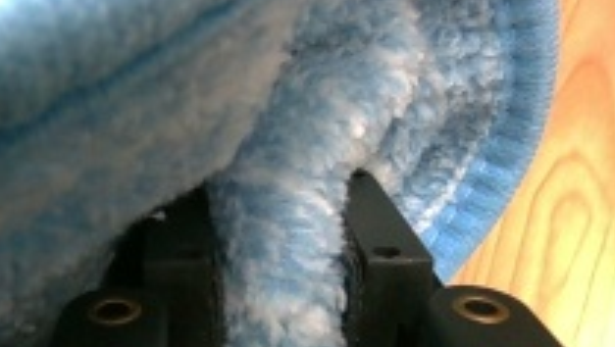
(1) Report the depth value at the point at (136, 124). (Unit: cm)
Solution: 7.7 centimetres
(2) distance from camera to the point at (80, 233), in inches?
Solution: 3.1 inches
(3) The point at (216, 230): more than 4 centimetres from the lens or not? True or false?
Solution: true
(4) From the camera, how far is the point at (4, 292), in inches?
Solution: 2.8 inches
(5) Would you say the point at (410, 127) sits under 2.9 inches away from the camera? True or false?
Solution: false
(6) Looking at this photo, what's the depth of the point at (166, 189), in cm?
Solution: 8.9 centimetres
